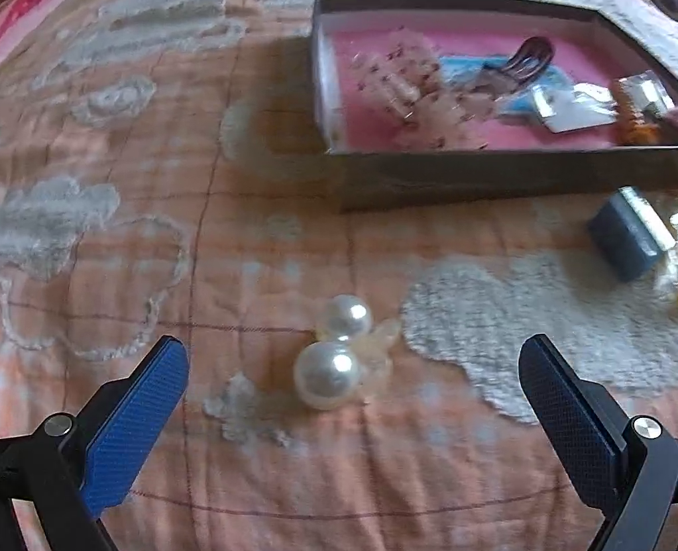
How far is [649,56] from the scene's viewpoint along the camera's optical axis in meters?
0.251

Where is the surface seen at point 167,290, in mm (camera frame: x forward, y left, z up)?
(187, 83, -9)

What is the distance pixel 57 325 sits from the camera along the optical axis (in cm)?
18.0

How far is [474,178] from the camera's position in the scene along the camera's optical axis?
0.193m

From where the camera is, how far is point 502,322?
0.581 ft

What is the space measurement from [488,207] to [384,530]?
0.166 meters

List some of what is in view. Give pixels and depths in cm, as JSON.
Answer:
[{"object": "blue comb clip", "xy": [627, 238], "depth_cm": 17.5}]

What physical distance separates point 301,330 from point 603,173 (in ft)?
0.616

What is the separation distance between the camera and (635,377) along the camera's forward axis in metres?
0.159

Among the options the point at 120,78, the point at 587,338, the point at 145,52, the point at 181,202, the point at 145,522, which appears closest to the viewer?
the point at 145,522

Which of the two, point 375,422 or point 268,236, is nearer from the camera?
point 375,422

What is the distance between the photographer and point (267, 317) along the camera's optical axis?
18.1 cm

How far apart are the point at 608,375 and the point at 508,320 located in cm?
6.0

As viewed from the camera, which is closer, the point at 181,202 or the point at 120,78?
the point at 181,202

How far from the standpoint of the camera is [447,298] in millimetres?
184

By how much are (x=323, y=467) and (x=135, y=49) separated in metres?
0.405

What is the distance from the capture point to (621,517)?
45mm

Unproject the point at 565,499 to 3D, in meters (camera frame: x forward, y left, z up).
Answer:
(0.137, -0.095, -0.100)
